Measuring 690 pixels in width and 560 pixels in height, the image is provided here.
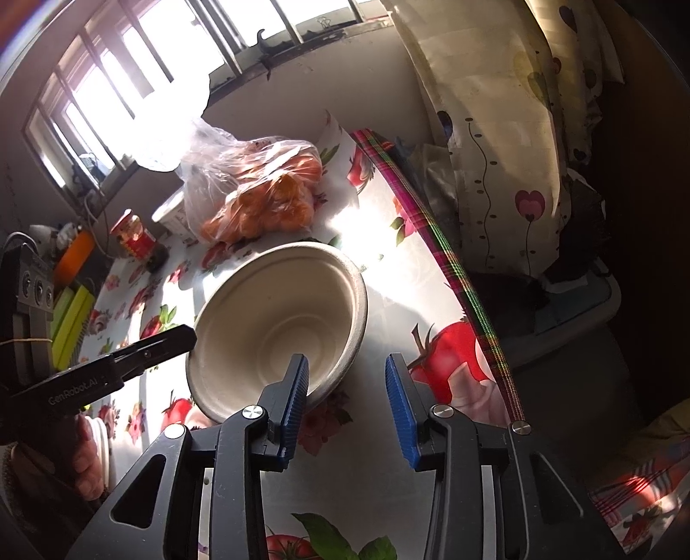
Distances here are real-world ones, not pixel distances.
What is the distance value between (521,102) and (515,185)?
10.8cm

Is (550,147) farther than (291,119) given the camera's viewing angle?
No

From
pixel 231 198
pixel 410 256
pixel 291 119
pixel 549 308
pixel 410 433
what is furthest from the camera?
pixel 291 119

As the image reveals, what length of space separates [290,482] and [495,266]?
14.38 inches

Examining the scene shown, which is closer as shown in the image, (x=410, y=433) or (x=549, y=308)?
(x=410, y=433)

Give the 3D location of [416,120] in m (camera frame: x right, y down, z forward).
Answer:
(0.157, -0.377, 0.477)

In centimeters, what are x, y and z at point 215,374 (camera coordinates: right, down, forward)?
(-8.7, 5.6, 15.9)

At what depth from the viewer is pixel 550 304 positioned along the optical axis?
414mm

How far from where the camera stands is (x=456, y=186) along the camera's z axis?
319 mm

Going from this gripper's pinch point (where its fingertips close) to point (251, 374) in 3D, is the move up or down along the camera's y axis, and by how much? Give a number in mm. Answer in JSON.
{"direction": "down", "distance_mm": 23}

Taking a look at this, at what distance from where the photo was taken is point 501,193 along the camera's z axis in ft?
0.92

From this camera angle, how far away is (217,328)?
183 millimetres

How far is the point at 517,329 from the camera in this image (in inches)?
16.81

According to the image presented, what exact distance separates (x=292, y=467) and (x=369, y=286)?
14.3 centimetres

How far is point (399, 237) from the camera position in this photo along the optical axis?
20.3 cm

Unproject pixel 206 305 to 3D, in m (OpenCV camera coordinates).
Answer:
(-0.105, 0.010, 0.183)

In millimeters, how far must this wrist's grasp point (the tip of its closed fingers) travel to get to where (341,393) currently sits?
43

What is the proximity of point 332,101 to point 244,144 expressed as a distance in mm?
252

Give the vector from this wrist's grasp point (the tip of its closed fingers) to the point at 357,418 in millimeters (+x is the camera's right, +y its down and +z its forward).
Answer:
(7, 40, 19)

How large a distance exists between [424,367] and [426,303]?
4.2cm

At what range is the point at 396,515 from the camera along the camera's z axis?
0.10 m

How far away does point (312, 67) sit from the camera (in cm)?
38.8

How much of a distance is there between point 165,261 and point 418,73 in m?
0.55

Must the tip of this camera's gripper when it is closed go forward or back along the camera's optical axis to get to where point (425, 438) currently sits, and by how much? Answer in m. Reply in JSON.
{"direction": "back", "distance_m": 0.057}

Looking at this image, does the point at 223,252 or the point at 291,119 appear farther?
the point at 291,119

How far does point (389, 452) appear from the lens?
0.13 m

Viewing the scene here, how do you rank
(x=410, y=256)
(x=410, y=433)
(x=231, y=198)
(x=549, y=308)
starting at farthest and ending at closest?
(x=549, y=308)
(x=231, y=198)
(x=410, y=256)
(x=410, y=433)
